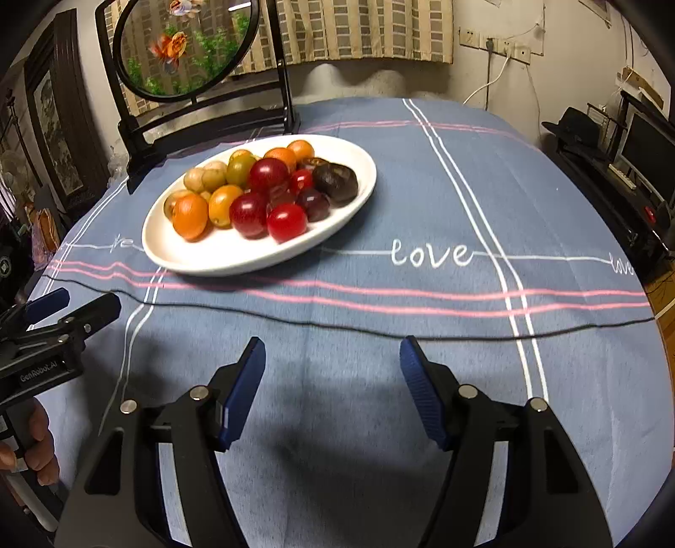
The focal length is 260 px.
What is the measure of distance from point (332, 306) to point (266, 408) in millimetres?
82

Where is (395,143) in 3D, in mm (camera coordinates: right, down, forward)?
(84, -181, 318)

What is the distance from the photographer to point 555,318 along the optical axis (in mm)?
137

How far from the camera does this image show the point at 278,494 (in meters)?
0.102

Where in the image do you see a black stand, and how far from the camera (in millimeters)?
[211, 131], 391 millimeters

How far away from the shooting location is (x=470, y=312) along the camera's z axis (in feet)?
0.521

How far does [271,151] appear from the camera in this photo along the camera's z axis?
25.2 cm

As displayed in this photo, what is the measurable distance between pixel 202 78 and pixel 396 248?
1.437 ft

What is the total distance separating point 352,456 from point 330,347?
0.228ft

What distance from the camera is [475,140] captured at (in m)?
0.309

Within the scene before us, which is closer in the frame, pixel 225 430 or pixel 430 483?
pixel 225 430

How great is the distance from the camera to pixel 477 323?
15.3 centimetres

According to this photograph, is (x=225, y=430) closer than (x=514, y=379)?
Yes

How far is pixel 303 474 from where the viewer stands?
110 millimetres

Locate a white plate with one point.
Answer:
(220,257)

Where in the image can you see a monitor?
[650,147]

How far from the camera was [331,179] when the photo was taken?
21.9 cm

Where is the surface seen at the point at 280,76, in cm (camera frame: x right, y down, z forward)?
(-8.5, -31.9, 31.9)

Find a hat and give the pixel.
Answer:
[573,122]

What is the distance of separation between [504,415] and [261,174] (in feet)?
0.766

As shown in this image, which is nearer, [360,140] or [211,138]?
[360,140]
